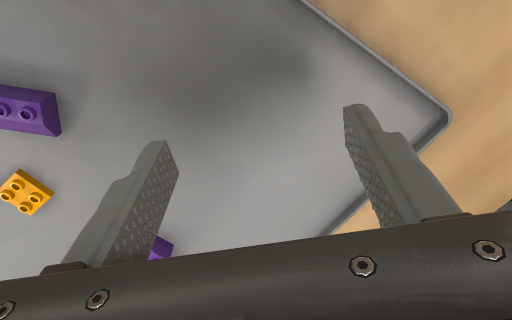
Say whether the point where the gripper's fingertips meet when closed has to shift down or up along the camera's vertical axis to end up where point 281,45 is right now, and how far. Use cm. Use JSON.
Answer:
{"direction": "up", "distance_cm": 6.4}

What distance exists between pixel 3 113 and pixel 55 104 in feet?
0.098

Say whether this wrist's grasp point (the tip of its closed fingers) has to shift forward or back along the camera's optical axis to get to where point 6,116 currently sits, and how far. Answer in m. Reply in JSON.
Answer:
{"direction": "forward", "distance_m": 0.058}

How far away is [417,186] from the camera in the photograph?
8.9 cm

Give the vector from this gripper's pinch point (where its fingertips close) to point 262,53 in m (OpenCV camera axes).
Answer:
(0.004, -0.060, 0.057)

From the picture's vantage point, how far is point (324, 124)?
236 millimetres

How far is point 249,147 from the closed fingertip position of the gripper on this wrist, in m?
0.095

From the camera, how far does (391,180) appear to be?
95 millimetres

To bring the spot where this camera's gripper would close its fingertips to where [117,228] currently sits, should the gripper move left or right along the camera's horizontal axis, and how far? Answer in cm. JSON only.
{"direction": "left", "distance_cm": 4.3}

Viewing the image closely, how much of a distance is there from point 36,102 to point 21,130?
0.037 m

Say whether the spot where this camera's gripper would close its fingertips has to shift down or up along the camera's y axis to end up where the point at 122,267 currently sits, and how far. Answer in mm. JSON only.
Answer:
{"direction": "down", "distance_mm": 31}

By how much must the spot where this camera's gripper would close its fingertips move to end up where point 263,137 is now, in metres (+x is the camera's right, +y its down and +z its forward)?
(0.006, -0.008, 0.090)

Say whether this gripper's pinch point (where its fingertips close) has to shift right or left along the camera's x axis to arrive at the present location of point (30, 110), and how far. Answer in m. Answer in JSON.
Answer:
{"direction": "left", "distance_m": 0.144}

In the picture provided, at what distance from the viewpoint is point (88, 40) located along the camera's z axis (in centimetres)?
20.7

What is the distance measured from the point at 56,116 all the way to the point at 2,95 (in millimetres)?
32

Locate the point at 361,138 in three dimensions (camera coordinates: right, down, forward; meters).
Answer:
(0.038, -0.008, 0.117)

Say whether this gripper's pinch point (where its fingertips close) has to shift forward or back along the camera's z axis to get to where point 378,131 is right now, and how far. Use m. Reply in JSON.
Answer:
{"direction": "back", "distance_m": 0.034}

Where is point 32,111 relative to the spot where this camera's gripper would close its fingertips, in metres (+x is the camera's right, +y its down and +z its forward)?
(-0.143, -0.023, 0.057)

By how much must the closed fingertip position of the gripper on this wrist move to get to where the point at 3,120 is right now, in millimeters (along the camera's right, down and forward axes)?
(-168, -18, 65)

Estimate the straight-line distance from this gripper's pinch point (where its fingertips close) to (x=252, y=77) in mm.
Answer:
81
